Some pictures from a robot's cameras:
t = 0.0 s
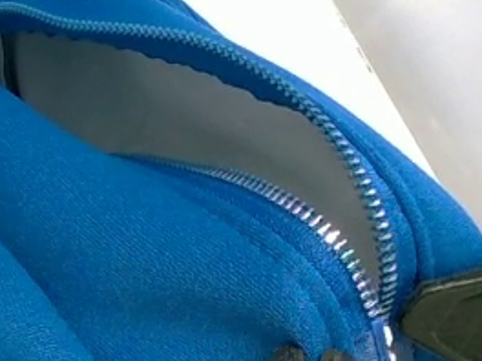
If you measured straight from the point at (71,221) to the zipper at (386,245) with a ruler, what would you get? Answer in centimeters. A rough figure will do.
7 cm
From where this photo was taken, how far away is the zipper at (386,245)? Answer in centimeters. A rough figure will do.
15 cm
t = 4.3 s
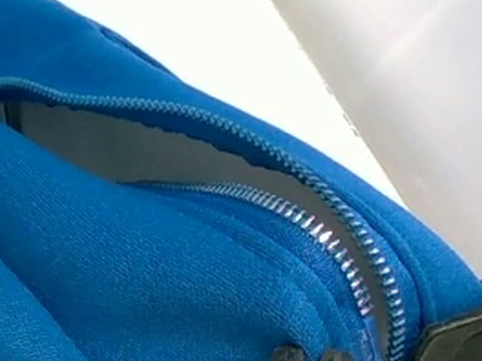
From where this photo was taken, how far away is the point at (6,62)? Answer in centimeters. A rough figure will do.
27 cm
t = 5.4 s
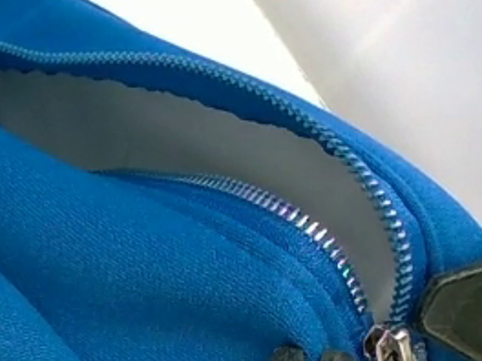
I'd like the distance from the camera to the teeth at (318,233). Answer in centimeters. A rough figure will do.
15 cm
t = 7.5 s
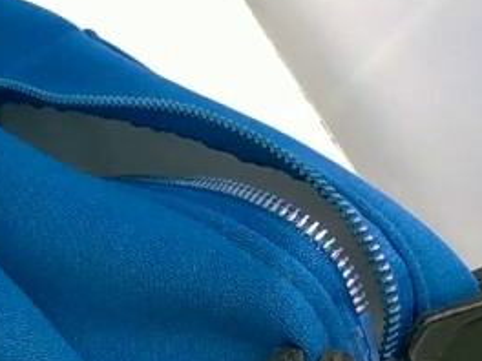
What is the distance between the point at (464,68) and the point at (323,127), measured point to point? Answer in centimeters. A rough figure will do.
15 cm
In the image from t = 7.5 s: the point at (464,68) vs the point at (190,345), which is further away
The point at (464,68)
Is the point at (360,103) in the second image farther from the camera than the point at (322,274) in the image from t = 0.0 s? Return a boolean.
True
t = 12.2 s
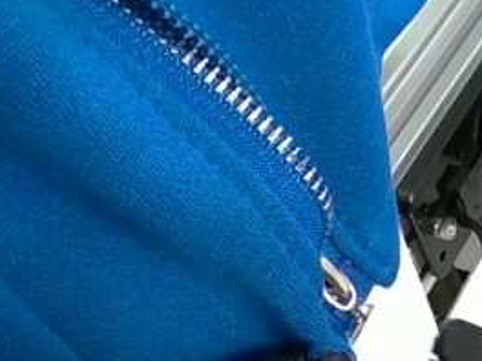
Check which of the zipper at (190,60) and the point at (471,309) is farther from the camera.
The point at (471,309)
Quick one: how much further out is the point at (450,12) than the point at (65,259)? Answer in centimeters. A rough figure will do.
24 cm
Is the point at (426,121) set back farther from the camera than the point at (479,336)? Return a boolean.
True
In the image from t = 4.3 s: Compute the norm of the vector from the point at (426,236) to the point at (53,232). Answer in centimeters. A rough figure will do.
8 cm
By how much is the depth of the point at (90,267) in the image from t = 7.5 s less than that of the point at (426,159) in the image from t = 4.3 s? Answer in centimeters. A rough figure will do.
57 cm
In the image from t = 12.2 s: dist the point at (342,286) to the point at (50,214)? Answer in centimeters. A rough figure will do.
6 cm
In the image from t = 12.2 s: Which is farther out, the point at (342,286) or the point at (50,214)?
The point at (342,286)
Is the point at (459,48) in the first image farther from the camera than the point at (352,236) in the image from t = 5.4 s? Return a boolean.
True
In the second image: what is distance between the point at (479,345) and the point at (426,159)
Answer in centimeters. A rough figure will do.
59 cm
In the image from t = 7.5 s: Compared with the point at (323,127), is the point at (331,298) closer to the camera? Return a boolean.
True
